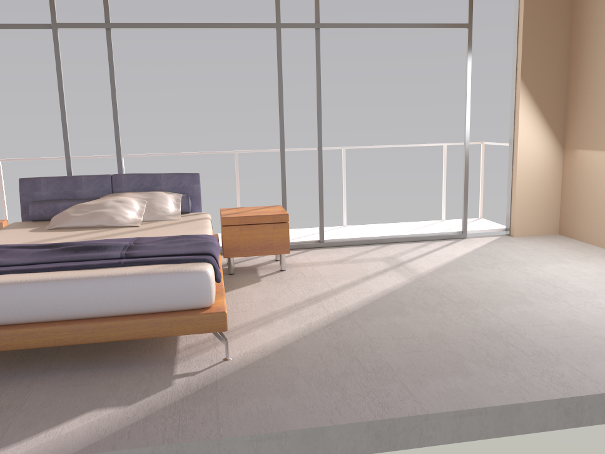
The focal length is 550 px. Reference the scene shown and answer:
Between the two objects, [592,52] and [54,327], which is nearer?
[54,327]

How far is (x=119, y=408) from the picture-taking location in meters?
2.84

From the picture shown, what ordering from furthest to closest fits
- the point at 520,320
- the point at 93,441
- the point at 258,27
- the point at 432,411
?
the point at 258,27, the point at 520,320, the point at 432,411, the point at 93,441

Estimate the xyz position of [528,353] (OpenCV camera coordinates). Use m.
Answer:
(1.36, 0.76, 3.36)

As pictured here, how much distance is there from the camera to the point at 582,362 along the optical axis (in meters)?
3.21

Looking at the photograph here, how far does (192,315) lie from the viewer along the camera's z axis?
130 inches

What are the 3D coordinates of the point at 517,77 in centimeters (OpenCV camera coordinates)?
(243, -169, 628)

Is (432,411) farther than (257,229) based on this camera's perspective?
No

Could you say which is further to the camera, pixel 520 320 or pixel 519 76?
pixel 519 76

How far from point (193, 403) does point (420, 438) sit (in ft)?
3.78

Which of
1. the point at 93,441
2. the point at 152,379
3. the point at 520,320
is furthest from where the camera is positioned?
the point at 520,320

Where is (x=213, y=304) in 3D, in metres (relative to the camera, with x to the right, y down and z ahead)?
(-0.55, 0.48, 3.46)

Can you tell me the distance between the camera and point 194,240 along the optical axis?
3.95 m

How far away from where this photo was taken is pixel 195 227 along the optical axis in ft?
15.2

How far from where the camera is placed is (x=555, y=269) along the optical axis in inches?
203

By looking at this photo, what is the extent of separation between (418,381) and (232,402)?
102 cm

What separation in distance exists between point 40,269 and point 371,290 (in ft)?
8.35

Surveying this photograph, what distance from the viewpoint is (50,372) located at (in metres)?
3.28

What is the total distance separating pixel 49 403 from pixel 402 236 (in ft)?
14.6

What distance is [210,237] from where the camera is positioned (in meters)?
4.17

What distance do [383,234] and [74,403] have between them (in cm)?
431

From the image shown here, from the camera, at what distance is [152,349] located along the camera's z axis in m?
3.57

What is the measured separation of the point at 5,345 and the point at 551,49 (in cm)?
604
